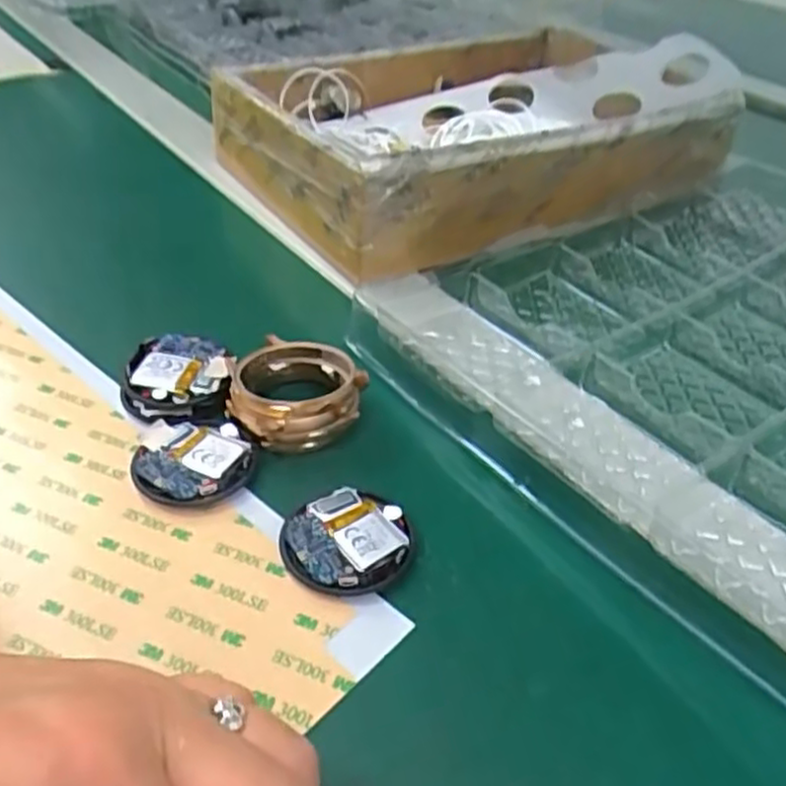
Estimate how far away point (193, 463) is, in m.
0.265
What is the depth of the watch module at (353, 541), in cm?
24.3
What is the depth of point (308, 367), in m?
0.272
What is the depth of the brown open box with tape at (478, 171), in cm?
46.3
